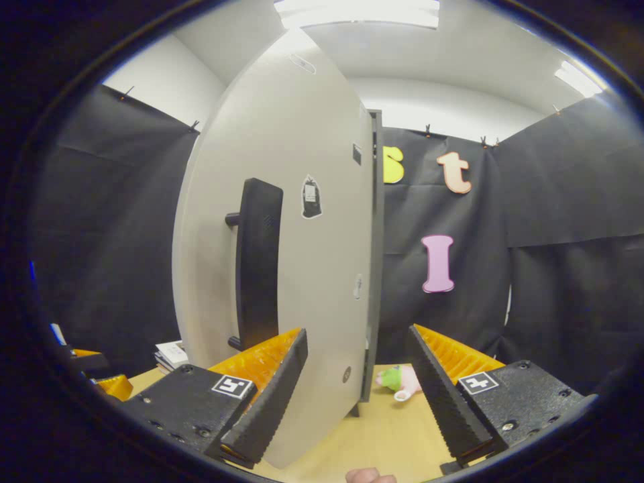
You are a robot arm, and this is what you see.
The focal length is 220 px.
Q1. What distance is the plush toy at <398, 380> from the camera at, in cm? Reply in plain English.
A1. I'd say 54.6 cm.

Q2. Can you tell how far the spot at <353, 176> is from the camera, in cm? Reply in plain English.
A2. Maybe 36.0 cm.

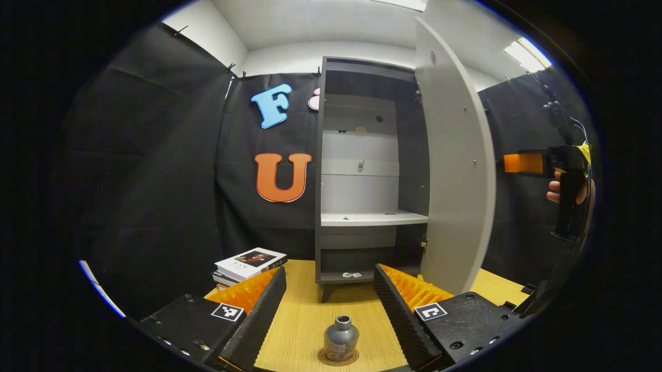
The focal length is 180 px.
Q3. What distance is the cabinet door at <455, 171> from the camera at, in cm? Reply in plain English.
A3. I'd say 39.5 cm.

Q4. Can you tell how far the wooden table at <302, 323> is from the camera, in cm? Reply in plain English.
A4. Maybe 36.4 cm.

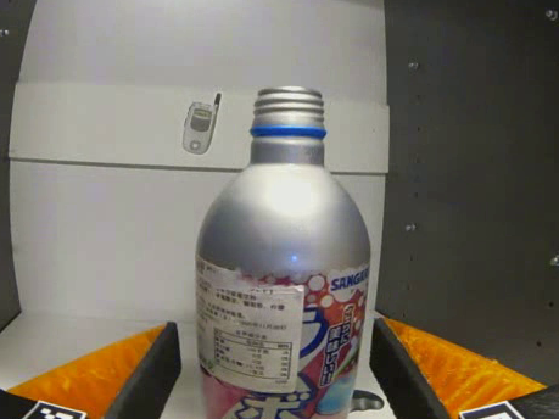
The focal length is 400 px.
Q5. What distance is the silver bottle at <279, 288> from the camera at, in cm? Reply in plain English.
A5. I'd say 11.1 cm.

Q6. Can you tell how far the spot at <235, 251> is from the camera, in cm? Reply in plain English.
A6. Maybe 11.5 cm.

